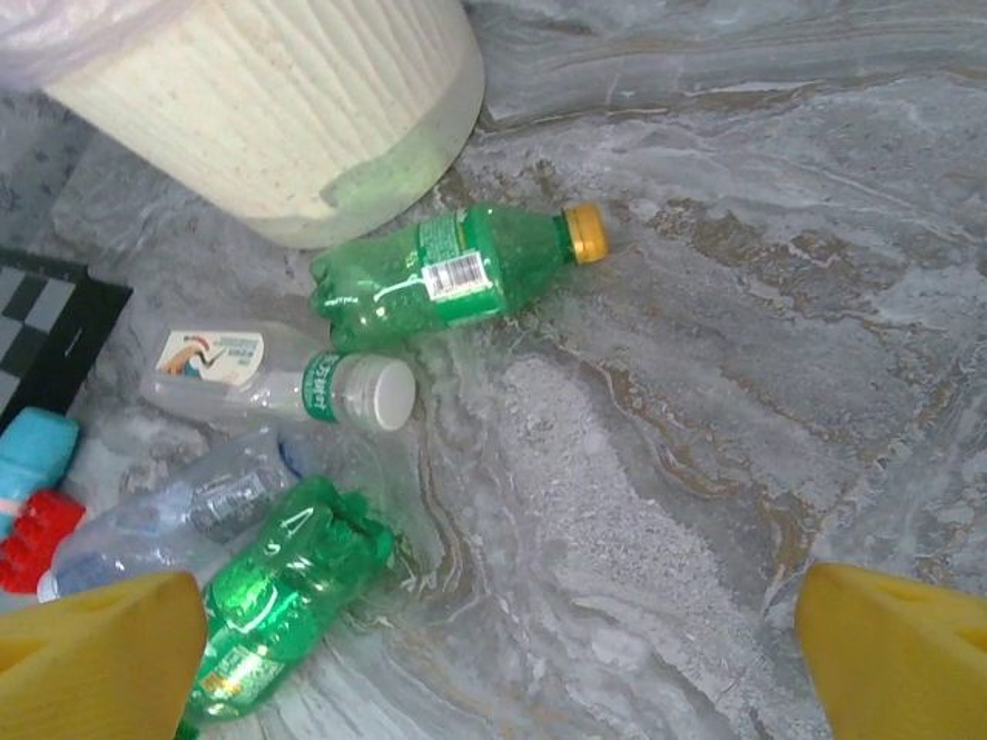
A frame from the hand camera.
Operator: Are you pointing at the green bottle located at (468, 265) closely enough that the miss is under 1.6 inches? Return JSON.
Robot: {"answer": true}
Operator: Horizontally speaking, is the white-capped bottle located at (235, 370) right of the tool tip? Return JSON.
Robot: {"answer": false}
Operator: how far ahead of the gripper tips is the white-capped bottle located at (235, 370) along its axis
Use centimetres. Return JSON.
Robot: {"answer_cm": 22.8}
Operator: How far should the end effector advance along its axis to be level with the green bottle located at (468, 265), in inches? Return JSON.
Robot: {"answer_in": 8.8}
